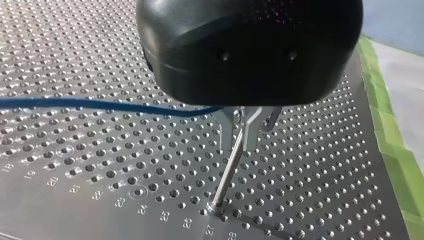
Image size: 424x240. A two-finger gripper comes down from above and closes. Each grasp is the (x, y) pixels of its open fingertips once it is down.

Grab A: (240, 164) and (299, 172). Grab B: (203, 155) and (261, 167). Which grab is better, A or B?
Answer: B

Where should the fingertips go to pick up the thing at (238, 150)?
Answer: [[212, 156], [252, 165]]

